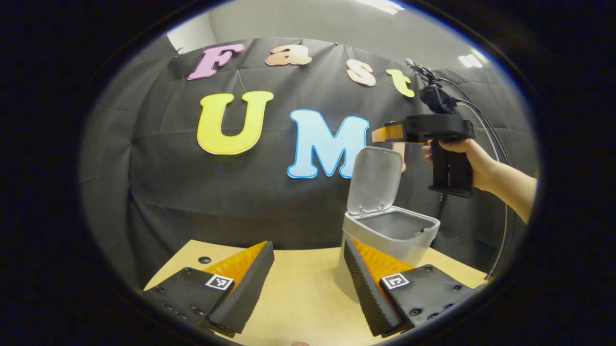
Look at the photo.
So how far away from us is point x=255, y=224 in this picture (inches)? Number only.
25.4
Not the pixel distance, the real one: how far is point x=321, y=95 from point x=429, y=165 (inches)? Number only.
37.1
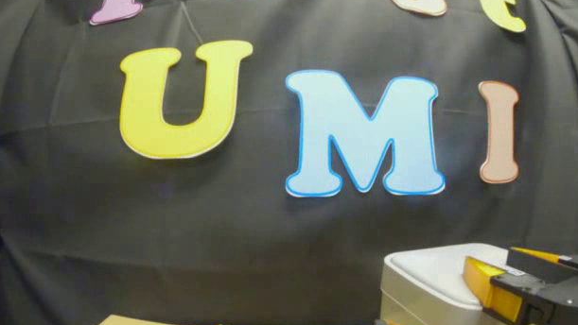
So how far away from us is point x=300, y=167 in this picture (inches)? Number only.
27.8
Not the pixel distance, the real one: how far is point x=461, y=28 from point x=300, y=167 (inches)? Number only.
30.8
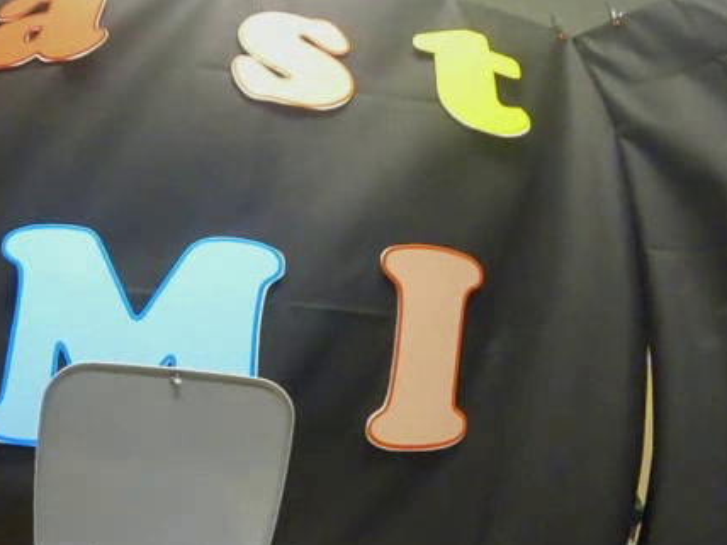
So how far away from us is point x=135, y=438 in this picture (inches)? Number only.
13.3
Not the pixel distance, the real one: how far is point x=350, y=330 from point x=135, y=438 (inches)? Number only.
14.5
